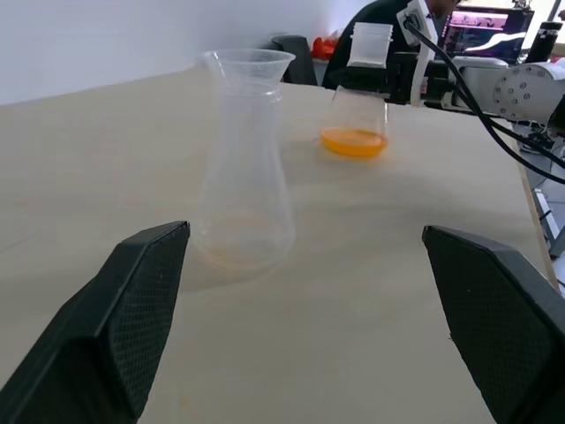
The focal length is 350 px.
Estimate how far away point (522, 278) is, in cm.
6.6
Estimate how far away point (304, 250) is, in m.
0.274
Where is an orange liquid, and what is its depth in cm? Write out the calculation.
Location: (357, 143)
Edge pixels: (322, 141), (387, 144)
Size in pixels = sqrt((387 - 322)^2 + (144 - 141)^2) = 65 px
Real size ≈ 8.1 cm
Distance = focal length * real size / size in pixels = 350 * 8.1 / 65 = 43.6 cm
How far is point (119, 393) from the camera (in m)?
0.062
